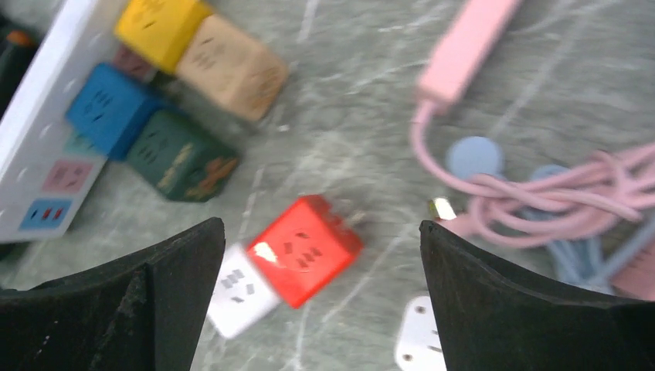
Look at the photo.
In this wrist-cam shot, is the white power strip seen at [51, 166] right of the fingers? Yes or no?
No.
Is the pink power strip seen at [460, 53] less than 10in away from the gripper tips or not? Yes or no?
Yes.
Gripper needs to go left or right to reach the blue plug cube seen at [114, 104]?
left
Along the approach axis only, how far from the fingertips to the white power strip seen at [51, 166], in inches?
4.5
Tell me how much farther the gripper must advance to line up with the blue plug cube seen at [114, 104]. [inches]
5.2
